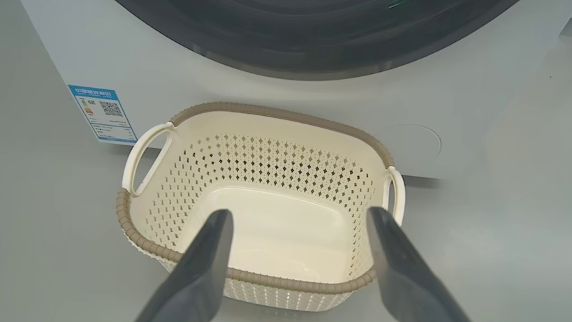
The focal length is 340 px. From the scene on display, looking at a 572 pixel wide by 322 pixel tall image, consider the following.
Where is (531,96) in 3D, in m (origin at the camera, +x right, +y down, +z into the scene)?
(0.563, -0.149, 0.763)

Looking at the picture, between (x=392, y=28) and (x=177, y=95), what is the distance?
0.284 m

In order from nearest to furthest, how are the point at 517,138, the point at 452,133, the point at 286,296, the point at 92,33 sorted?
the point at 286,296 < the point at 92,33 < the point at 452,133 < the point at 517,138

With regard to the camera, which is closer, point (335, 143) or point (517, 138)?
point (335, 143)

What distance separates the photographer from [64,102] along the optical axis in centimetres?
64.8

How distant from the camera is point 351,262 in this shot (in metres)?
0.457

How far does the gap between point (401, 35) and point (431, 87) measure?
117mm

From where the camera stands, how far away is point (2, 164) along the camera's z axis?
0.549 metres

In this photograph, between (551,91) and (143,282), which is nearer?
(143,282)

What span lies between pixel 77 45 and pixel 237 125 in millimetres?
214

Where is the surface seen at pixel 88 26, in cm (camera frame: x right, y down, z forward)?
(-22.7, -15.4, 40.4)

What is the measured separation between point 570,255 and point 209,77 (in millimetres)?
601

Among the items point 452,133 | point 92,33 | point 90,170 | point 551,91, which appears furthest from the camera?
point 551,91

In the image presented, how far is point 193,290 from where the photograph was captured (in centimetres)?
7.5

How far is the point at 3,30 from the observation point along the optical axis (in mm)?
782

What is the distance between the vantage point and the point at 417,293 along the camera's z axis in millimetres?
70

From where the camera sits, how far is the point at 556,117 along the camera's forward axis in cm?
72.1

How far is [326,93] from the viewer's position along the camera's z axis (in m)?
0.439

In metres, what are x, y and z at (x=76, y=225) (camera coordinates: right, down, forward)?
(-0.299, 0.093, 0.489)

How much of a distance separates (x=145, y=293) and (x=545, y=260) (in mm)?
583

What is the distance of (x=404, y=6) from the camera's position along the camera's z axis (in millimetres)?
314

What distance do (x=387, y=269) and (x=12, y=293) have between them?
0.524 m
